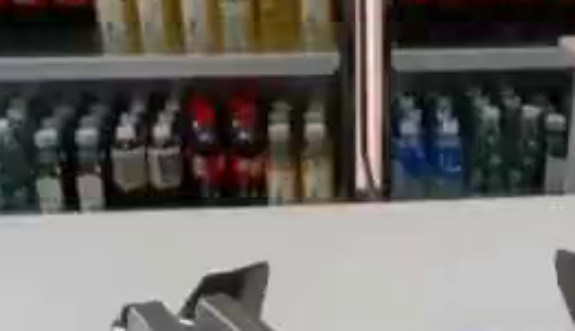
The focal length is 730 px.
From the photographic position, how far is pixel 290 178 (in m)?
1.432

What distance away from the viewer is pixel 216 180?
1.437 m

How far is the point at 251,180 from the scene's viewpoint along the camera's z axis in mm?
1437

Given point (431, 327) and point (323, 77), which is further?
point (323, 77)

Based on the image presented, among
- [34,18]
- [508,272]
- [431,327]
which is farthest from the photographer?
[34,18]

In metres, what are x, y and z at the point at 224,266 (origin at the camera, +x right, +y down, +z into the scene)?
(-0.044, 0.074, 0.558)

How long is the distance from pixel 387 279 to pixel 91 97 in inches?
47.45

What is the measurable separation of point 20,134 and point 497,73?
0.960m

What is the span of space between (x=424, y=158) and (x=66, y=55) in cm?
68.1

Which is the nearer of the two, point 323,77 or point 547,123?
point 547,123

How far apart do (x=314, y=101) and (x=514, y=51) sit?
436mm

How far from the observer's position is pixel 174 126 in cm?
145.2

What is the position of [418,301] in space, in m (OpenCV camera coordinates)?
(0.092, 0.095, 0.506)

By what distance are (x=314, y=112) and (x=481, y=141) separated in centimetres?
33.7

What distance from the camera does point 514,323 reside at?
475 mm

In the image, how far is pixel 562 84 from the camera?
4.925 feet

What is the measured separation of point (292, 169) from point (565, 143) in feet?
1.782

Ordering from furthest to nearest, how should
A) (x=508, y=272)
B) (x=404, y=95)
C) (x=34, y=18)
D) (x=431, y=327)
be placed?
(x=404, y=95) > (x=34, y=18) > (x=508, y=272) > (x=431, y=327)

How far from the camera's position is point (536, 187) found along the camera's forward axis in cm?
143.2

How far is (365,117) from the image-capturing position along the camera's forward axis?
4.206ft

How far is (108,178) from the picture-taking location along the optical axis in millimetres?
1464

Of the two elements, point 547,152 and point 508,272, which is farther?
point 547,152

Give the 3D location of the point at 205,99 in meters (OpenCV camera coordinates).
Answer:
(-0.158, -0.132, 1.480)
